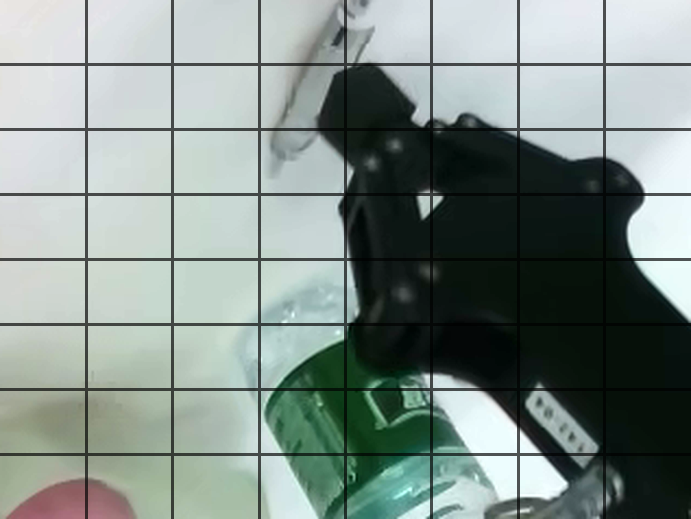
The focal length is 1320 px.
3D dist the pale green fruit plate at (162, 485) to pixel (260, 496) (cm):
4.4
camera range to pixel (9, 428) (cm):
46.8
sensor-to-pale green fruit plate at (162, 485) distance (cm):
45.7
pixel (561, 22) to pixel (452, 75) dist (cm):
4.3
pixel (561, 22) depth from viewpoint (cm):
45.3
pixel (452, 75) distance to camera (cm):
44.5
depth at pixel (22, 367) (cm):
45.5
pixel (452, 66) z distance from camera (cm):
44.2
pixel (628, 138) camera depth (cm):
52.9
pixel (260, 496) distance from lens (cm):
48.5
